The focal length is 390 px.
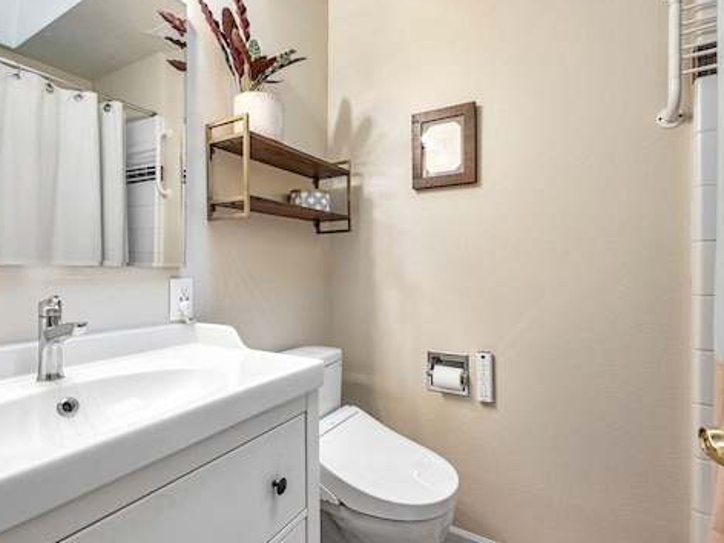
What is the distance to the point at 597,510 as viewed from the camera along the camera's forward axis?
1.37 meters

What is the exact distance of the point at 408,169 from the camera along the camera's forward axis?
1.68 m

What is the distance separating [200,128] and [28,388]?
0.88 meters

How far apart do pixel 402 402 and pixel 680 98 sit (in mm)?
1354

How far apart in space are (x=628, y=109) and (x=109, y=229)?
1.58 m

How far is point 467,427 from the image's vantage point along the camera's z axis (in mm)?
1554

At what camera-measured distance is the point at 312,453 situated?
2.86 feet

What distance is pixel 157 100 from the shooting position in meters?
1.10

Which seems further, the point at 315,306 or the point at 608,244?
the point at 315,306

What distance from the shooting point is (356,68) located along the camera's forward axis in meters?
1.81

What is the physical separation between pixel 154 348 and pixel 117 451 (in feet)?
2.01

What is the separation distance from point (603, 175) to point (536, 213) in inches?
8.7

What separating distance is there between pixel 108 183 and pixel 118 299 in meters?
0.30

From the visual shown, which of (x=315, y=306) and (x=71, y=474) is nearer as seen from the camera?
(x=71, y=474)

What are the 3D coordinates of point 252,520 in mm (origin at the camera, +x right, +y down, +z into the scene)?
(-206, 461, 699)

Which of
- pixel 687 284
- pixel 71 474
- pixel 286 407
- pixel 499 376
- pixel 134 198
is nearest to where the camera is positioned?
pixel 71 474

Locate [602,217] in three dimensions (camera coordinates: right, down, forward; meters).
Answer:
(0.77, -0.17, 1.38)

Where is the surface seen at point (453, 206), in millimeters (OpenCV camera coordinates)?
(343, -252, 1591)

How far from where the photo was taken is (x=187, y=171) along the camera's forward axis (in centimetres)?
118

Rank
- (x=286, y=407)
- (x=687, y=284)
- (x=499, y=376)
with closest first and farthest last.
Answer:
(x=286, y=407) → (x=687, y=284) → (x=499, y=376)

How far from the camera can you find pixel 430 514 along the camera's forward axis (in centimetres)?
104

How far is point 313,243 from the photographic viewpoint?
1.77 meters
